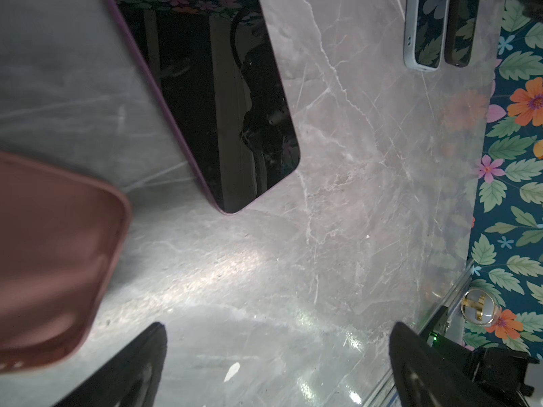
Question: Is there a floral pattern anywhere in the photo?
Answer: Yes, on the right side.

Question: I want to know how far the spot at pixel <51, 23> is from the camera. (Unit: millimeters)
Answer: 89

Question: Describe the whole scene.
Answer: A phone with a dark, reflective screen lies on a grey marble-patterned surface, with part of a reddish-brown item with rounded corners to its left. Two dark gripper fingers reach in from the bottom edge. Along the right side is a colourful pattern of flowers and leaves, with its reflection showing near the top right.

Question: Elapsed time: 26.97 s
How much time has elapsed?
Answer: 26.97 s

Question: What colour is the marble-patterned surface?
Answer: Grey

